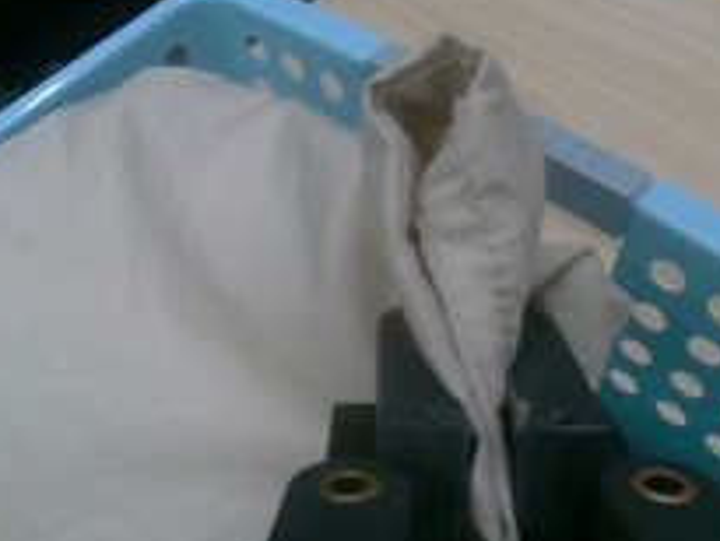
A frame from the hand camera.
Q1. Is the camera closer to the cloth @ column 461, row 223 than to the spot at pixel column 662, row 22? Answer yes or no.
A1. yes

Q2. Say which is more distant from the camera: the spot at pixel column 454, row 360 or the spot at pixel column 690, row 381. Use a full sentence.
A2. Comparing how far the spot at pixel column 454, row 360 and the spot at pixel column 690, row 381 are from the camera, the farther is the spot at pixel column 690, row 381.

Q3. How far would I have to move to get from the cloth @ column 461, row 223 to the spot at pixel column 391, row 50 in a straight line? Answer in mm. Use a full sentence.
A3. The actual distance between the cloth @ column 461, row 223 and the spot at pixel column 391, row 50 is close to 125 mm.

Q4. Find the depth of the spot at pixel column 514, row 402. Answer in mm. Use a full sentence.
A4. The estimated depth of the spot at pixel column 514, row 402 from the camera is 79 mm.

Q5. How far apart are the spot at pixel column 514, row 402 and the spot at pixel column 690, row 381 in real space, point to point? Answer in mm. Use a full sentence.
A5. The 3D distance between the spot at pixel column 514, row 402 and the spot at pixel column 690, row 381 comes to 125 mm.

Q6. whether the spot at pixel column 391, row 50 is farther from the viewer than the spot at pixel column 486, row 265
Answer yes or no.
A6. yes

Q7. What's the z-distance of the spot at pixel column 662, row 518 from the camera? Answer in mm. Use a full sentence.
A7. The camera sees the spot at pixel column 662, row 518 at a depth of 63 mm.

